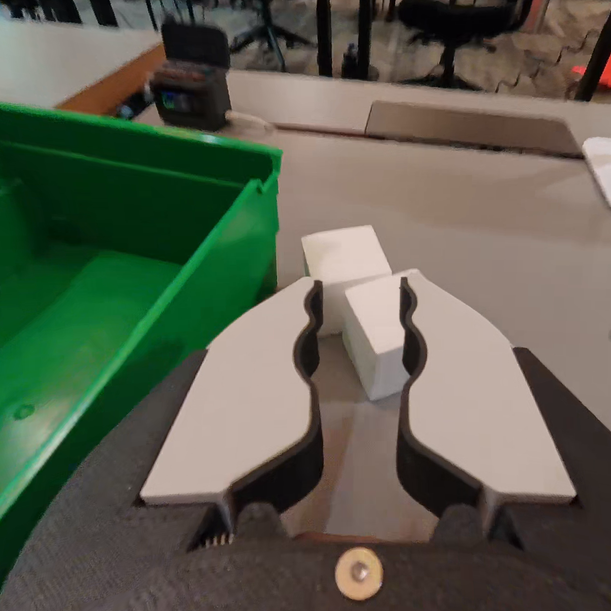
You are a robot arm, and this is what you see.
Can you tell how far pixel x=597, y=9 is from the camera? 3.68 meters or so.
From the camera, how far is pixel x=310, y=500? About 0.20 meters from the camera.
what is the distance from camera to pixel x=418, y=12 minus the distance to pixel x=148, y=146 1.44 meters behind.
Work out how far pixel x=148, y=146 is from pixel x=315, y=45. About 3.14 meters.
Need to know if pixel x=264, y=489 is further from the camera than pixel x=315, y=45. no
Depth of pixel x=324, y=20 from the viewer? Maybe 1.72 meters.
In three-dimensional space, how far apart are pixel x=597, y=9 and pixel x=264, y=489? Roughly 5.69 meters in a straight line.
